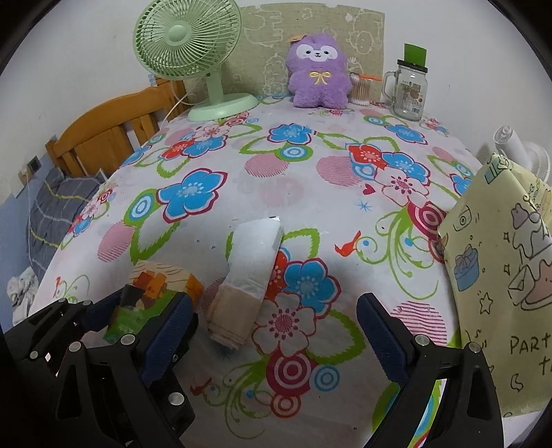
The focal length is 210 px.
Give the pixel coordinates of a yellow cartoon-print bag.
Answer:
(500, 261)

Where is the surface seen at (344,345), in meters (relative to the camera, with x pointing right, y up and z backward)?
(0.043, -0.067, -0.113)

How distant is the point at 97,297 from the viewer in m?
0.14

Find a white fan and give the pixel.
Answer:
(518, 148)

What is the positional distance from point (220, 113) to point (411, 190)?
15.16 inches

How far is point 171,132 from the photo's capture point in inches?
14.79

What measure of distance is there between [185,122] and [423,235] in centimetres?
49.9

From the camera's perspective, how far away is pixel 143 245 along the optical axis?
17.9 centimetres

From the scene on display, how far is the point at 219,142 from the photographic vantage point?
11.93 inches

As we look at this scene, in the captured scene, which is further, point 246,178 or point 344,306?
point 246,178

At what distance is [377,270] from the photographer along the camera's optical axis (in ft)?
0.47

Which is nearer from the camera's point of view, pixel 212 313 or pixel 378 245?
pixel 212 313

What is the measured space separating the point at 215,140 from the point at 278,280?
0.870 feet

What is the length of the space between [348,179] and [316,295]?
0.14 metres

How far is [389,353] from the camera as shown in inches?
2.70

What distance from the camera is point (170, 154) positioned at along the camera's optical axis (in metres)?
0.30

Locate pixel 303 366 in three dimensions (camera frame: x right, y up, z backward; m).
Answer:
(0.017, -0.077, -0.108)

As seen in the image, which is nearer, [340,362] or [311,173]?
[340,362]

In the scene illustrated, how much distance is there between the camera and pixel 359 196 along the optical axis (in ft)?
0.64

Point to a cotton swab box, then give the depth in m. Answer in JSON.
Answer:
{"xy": [361, 88], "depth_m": 0.374}
